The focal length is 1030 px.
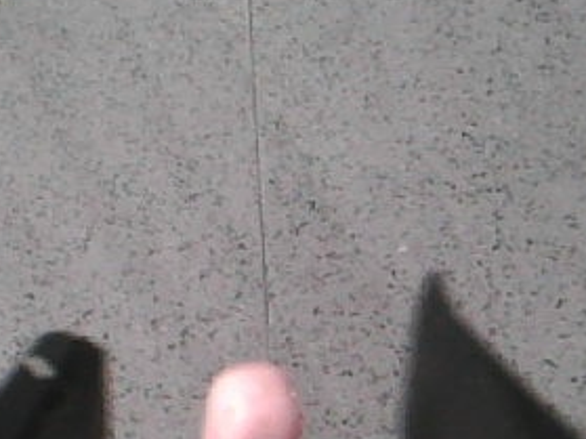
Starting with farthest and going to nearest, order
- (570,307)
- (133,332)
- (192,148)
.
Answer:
(192,148)
(133,332)
(570,307)

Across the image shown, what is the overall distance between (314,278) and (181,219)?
67mm

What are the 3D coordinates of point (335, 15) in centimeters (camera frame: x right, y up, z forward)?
(1.8, 8.7, 43.8)

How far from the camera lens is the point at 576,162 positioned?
348 millimetres

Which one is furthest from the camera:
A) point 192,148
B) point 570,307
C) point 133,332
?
point 192,148

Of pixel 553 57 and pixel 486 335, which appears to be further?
pixel 553 57

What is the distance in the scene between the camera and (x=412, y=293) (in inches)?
13.49

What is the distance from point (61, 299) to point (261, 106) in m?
0.111

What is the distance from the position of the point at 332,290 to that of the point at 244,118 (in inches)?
3.89

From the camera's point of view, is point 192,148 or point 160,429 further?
point 192,148

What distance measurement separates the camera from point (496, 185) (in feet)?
1.165

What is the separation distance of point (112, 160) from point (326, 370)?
0.150 m

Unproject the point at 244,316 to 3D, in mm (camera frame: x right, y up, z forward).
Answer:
(-17, -33, 362)

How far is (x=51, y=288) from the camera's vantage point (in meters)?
0.405

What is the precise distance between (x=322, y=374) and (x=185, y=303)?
0.209ft

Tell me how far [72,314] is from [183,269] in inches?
1.85

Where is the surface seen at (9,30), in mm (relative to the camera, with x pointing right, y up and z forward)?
(-147, 98, 524)

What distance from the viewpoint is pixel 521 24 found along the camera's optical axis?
1.293ft

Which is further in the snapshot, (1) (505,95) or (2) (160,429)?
(1) (505,95)

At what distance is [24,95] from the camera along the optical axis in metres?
0.486

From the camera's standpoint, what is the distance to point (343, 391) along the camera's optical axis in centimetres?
33.1

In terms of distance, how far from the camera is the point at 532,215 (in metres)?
0.343

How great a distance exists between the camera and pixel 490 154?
1.193 feet
